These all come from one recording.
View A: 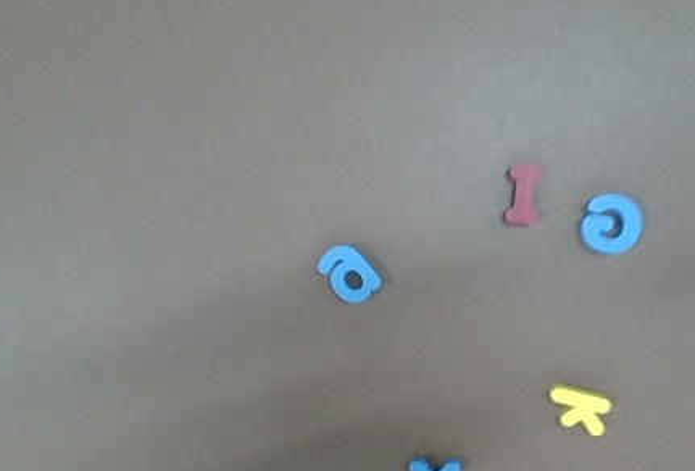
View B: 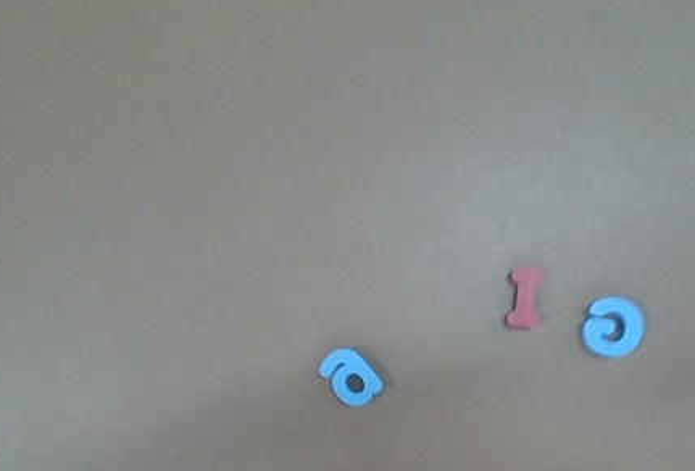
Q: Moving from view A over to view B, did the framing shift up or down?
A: up
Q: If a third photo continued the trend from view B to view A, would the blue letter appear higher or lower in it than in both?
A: higher
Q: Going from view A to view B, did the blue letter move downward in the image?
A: yes
